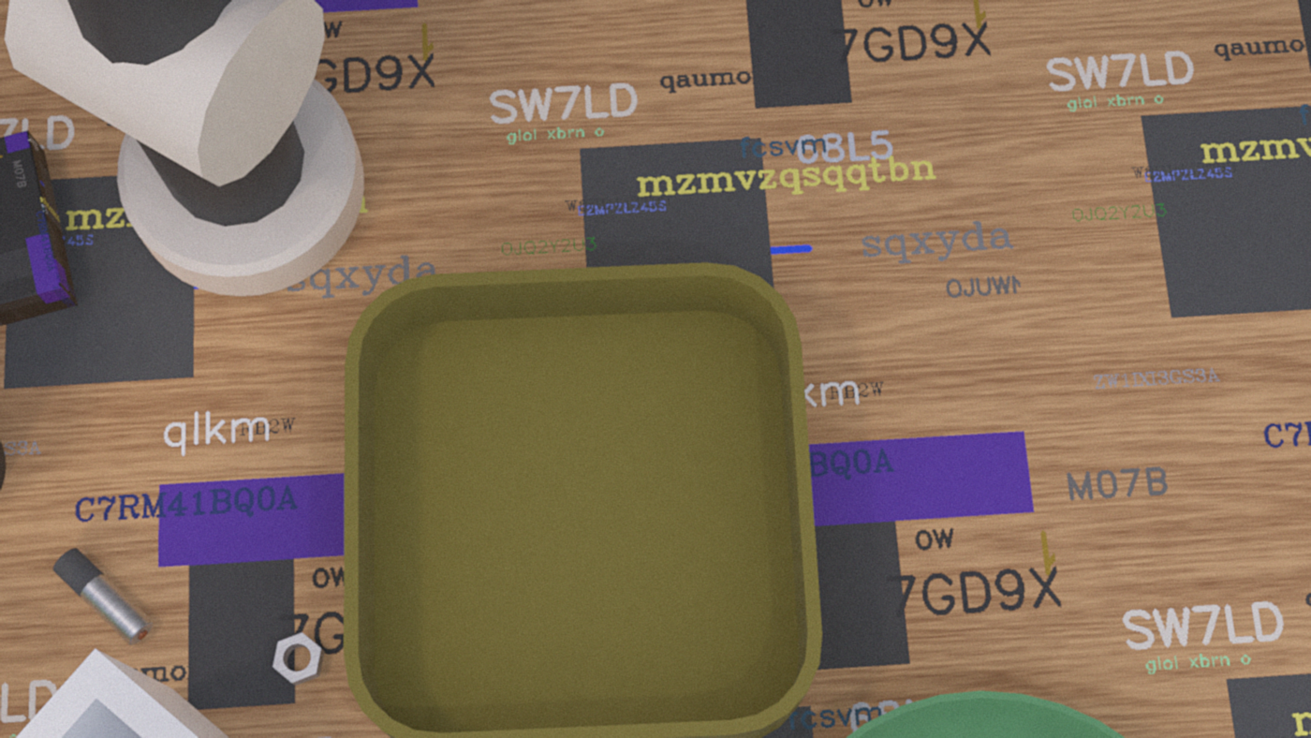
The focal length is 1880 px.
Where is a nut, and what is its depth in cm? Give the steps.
Pixel: (286, 651)
Opposite edges: (278, 642), (319, 676)
Size in pixels = sqrt((319 - 278)^2 + (676 - 642)^2) = 53 px
Real size ≈ 2.4 cm
Depth = focal length * real size / size in pixels = 1880 * 2.4 / 53 = 85.1 cm
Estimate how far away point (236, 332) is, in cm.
88.0
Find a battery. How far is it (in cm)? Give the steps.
Pixel: (103, 596)
Opposite edges: (61, 555), (144, 636)
Size in pixels = sqrt((144 - 61)^2 + (636 - 555)^2) = 116 px
Real size ≈ 5.3 cm
Depth = focal length * real size / size in pixels = 1880 * 5.3 / 116 = 85.9 cm
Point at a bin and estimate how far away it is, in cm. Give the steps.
Pixel: (579, 506)
Opposite edges: (345, 500), (812, 500)
Size in pixels = 812 - 345 = 467 px
Real size ≈ 20.0 cm
Depth = focal length * real size / size in pixels = 1880 * 20.0 / 467 = 80.5 cm
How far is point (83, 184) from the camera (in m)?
0.901
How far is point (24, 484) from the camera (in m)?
0.858
